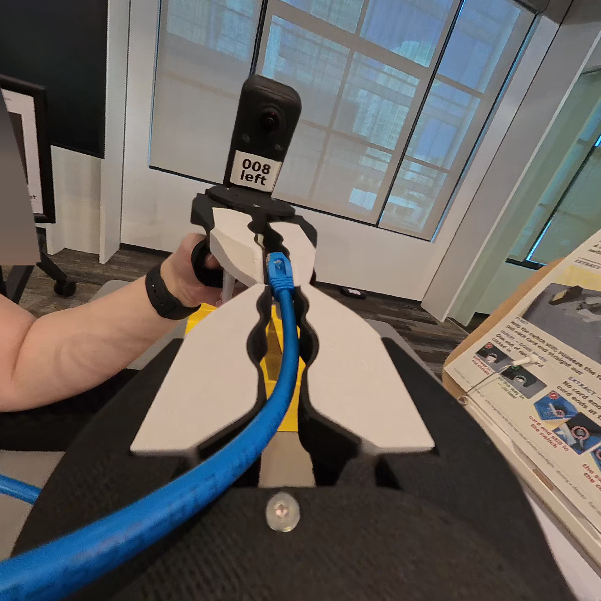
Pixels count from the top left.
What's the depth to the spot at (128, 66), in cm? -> 216.4 cm
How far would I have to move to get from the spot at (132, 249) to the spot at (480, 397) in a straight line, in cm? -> 300.9 cm
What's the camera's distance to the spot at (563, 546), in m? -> 0.392 m
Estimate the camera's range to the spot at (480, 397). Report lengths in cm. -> 36.9 cm
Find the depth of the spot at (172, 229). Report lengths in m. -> 2.707 m
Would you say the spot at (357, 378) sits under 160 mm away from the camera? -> yes
